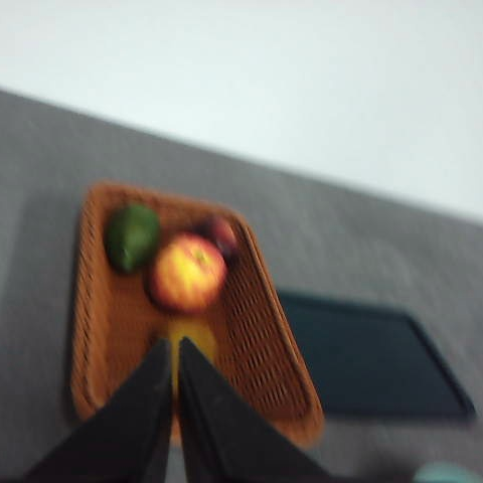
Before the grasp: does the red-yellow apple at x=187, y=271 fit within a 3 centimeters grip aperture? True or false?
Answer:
False.
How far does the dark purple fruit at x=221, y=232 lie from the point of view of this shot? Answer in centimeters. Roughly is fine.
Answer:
48 centimeters.
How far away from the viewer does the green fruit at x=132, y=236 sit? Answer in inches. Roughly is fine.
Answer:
18 inches.
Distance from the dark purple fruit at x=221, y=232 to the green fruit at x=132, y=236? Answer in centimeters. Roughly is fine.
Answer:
10 centimeters.
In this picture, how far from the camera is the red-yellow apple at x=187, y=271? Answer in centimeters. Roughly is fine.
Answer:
41 centimeters.
